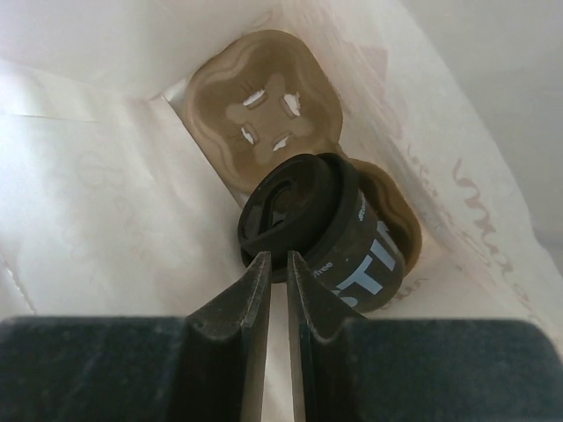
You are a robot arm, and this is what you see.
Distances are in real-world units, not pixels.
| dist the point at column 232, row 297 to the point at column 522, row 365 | 72 mm. |
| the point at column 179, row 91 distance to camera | 295 mm. |
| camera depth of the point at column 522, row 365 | 32 mm. |
